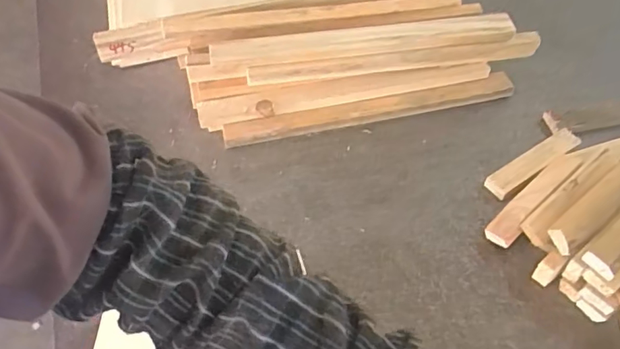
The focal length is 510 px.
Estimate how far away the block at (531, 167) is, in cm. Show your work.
Endpoints: (490, 191), (572, 132)
Real span ≈ 14.0 cm
Span in the image = √((572 - 490)² + (191 - 132)²) = 101 px
Distance from the camera = focal length · real span / span in the image = 510 · 14.0 / 101 = 70.7 cm
